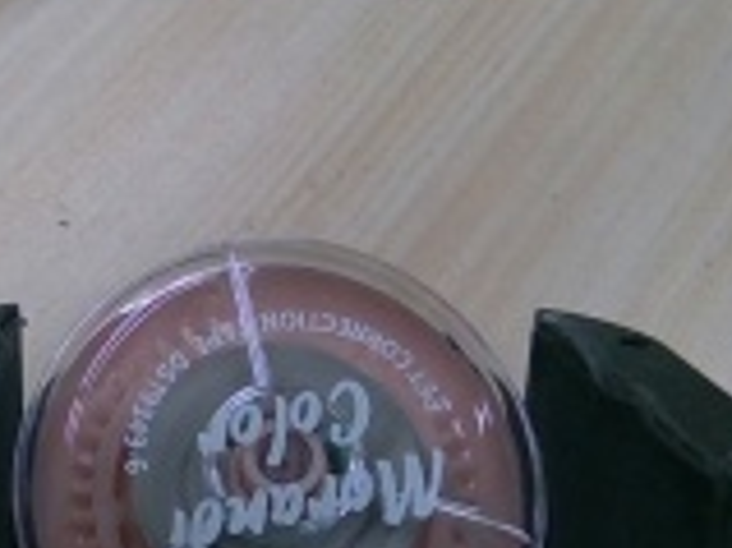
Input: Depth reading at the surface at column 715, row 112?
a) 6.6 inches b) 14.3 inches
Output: a) 6.6 inches
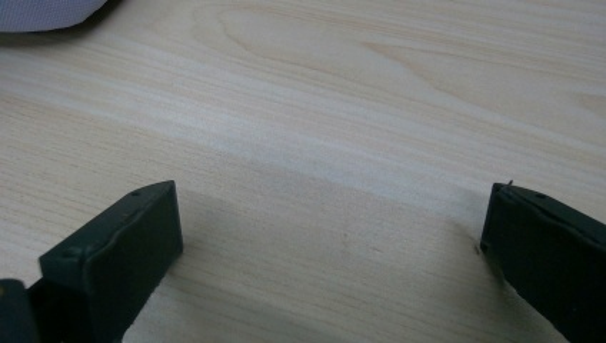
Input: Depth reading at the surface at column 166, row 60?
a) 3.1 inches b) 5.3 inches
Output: b) 5.3 inches
